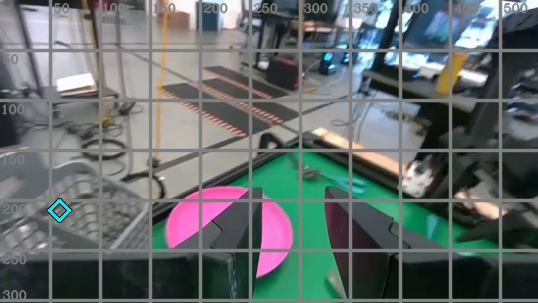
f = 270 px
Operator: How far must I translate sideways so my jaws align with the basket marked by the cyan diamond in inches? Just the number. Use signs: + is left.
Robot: 9.1
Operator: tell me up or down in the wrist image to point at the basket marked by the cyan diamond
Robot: down
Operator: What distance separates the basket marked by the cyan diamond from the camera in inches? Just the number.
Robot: 11.0
